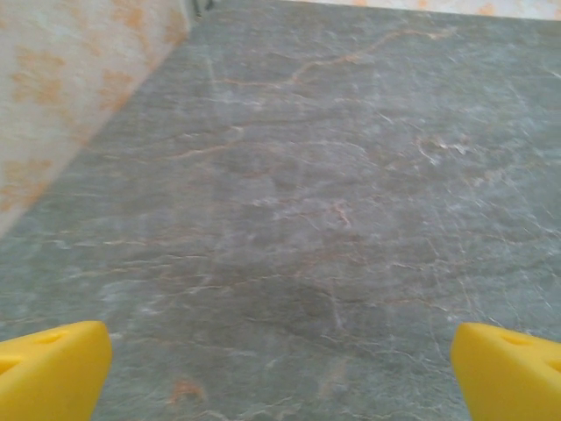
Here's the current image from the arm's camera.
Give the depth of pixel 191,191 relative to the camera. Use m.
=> Around 0.253 metres.
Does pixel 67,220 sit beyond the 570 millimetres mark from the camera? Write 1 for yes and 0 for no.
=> 0
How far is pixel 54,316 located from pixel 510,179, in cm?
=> Around 31.0 centimetres.
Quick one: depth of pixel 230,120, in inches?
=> Around 11.7 inches.
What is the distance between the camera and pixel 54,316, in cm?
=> Around 20.4 centimetres.
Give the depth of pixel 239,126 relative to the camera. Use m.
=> Around 0.292 metres.
